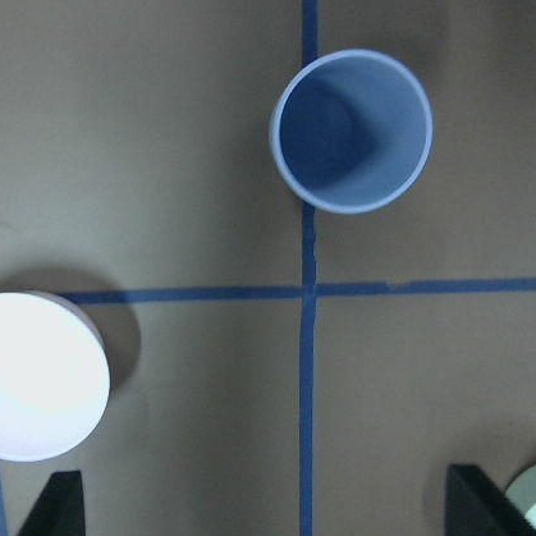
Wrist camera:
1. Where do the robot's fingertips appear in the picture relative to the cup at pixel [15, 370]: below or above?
below
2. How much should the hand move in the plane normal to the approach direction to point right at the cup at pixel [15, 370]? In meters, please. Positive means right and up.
[-0.166, -0.054]
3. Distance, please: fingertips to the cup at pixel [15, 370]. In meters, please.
0.341
